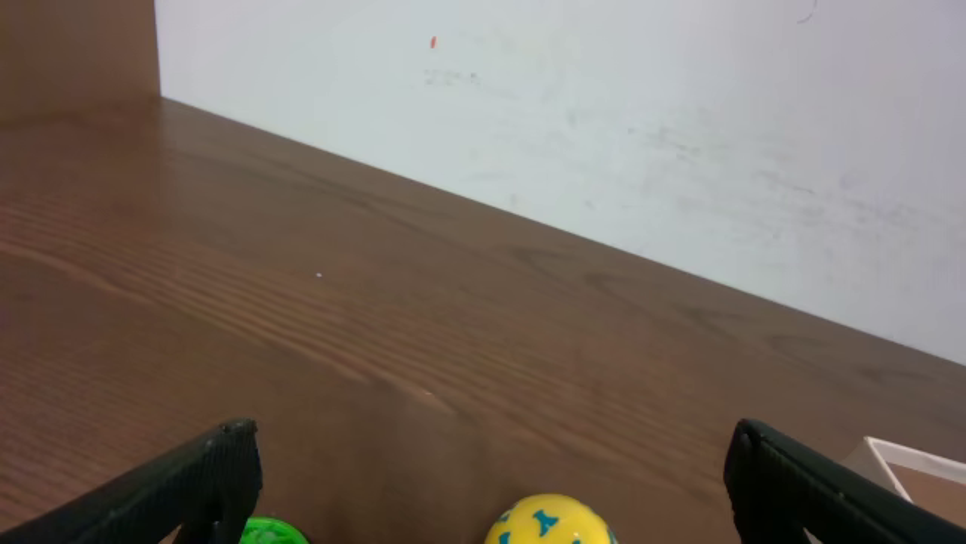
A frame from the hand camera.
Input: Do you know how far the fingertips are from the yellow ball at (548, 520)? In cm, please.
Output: The gap is 13.2 centimetres.
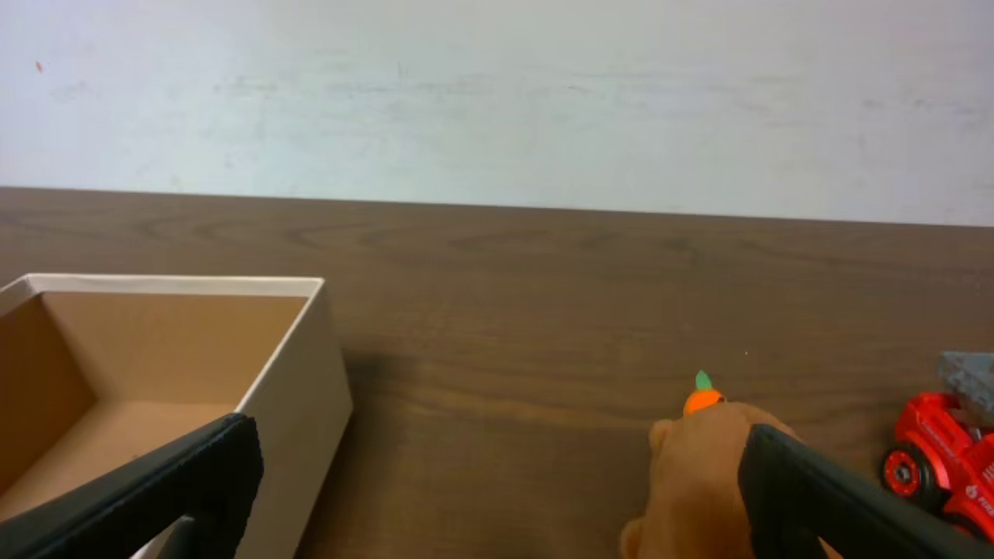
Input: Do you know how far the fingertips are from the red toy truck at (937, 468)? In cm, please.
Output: The gap is 27.0 centimetres.
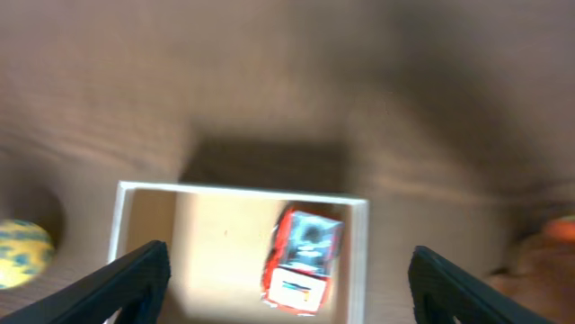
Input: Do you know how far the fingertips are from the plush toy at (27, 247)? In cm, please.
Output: The gap is 31.8 centimetres.
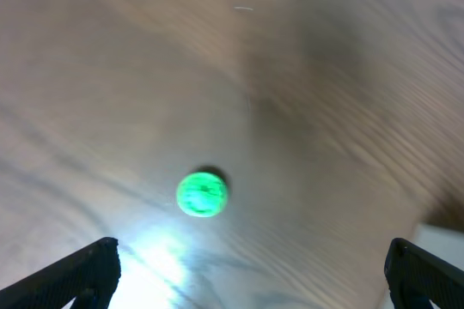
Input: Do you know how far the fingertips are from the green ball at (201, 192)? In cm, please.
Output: The gap is 23.6 centimetres.
